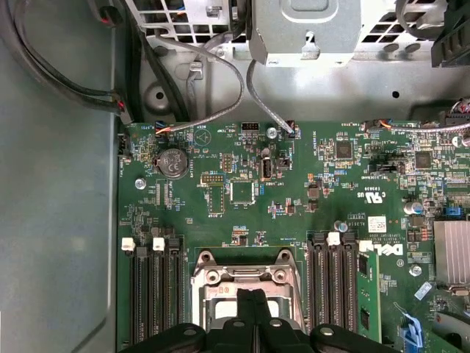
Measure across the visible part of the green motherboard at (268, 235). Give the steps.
Actual size ~ 22.6 cm
Endpoints: (118, 235), (434, 236)
Apparent size = sqrt((434 - 118)**2 + (236 - 235)**2) = 316 px
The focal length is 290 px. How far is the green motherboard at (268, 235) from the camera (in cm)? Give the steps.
Depth = focal length * actual size / apparent size = 290 * 22.6 / 316 = 20.7 cm
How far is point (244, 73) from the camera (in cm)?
22.6
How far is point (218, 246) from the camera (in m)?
0.20
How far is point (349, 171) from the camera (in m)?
0.21
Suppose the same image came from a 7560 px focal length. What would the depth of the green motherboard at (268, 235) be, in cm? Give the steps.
Depth = focal length * actual size / apparent size = 7560 * 22.6 / 316 = 540.7 cm
